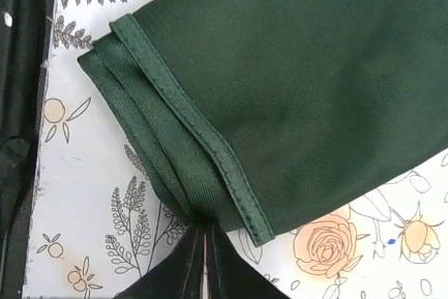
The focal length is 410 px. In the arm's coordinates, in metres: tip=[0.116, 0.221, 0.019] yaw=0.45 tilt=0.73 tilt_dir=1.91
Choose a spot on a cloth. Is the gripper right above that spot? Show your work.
Cloth: at (333, 56)
Going straight down, the gripper lands at: (202, 226)
Error right in the image: about 0.042 m
Error up in the image: about 0.062 m
Image right, in the arm's axes = (cos(yaw), sin(yaw)) = (cos(0.45), sin(0.45)) = (0.900, 0.435)
Image up, in the arm's axes = (-sin(yaw), cos(yaw)) = (-0.435, 0.900)
Move = error right * image right + error up * image up = 0.042 * (0.900, 0.435) + 0.062 * (-0.435, 0.900) = (0.011, 0.074) m
Target = tip + move = (0.116, 0.221) + (0.011, 0.074) = (0.127, 0.295) m
Length of the move = sqrt(0.011^2 + 0.074^2) = 0.075 m
Lined up (within 0.02 m)? 0.075 >= 0.02, so no
